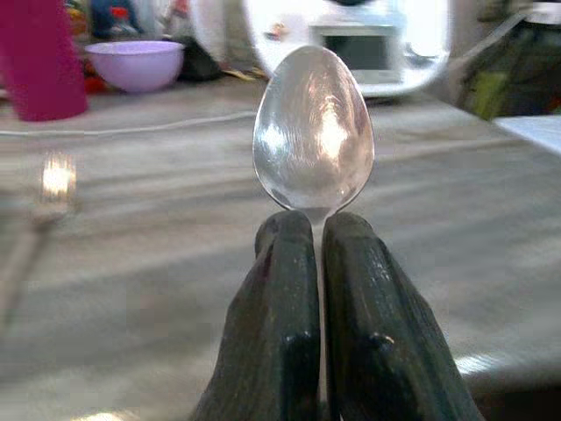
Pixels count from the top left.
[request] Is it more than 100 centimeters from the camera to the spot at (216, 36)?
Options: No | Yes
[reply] No
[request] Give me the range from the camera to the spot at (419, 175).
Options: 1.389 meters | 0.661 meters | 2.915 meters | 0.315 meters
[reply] 0.315 meters
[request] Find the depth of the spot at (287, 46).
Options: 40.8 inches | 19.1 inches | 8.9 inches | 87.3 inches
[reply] 19.1 inches
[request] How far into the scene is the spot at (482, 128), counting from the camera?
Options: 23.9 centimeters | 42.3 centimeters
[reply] 42.3 centimeters
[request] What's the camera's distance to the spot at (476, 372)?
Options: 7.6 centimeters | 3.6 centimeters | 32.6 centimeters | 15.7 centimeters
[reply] 15.7 centimeters
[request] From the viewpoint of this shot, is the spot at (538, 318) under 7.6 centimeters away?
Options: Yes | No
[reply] No
